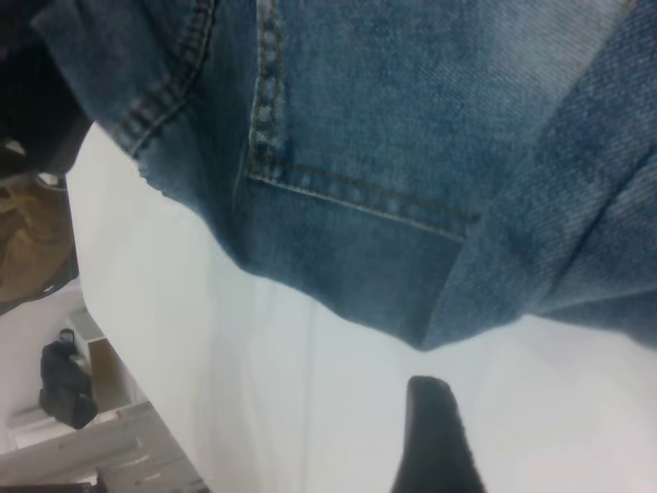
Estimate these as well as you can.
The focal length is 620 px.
Order the surface at (290, 342) and the surface at (199, 384) by distance to the camera: which is closest?

That's the surface at (290, 342).

What distance separates the surface at (304, 468) from the camera? In inches, please.

13.9 inches.

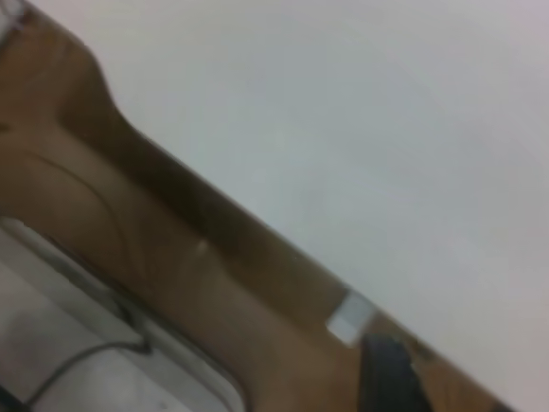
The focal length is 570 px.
What distance separates the surface at (76, 85) from the camera? In inches, please.

14.5 inches.

